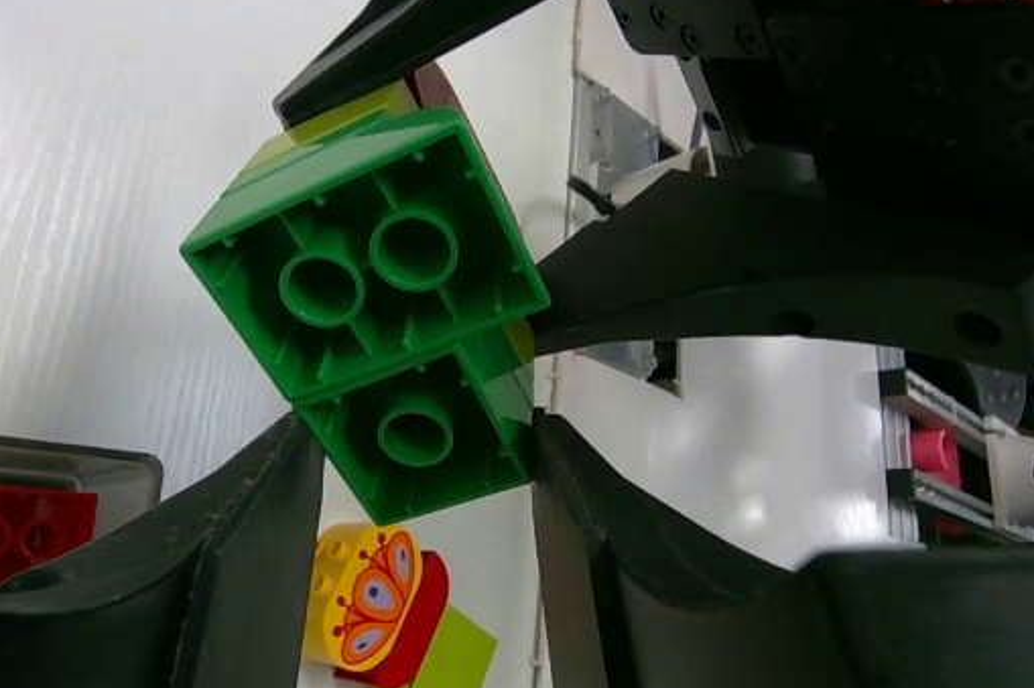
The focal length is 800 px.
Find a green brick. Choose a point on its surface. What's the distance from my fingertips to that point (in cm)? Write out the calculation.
Where the fingertips would meet: at (424, 430), depth ≈ 14.9 cm
Green brick: at (368, 248), depth ≈ 12.2 cm
Forward = object depth − fingertip depth = 12.2 − 14.9 = -2.7 cm
Right of the fingertips ≈ -0.7 cm
Down from the fingertips ≈ -3.1 cm
Distance = √(forward² + right² + down²) = √((-2.7)² + (-0.7)² + (-3.1)²) = 4.2 cm
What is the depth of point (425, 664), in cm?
35.0
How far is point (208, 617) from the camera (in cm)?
7.8
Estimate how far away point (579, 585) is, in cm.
8.5
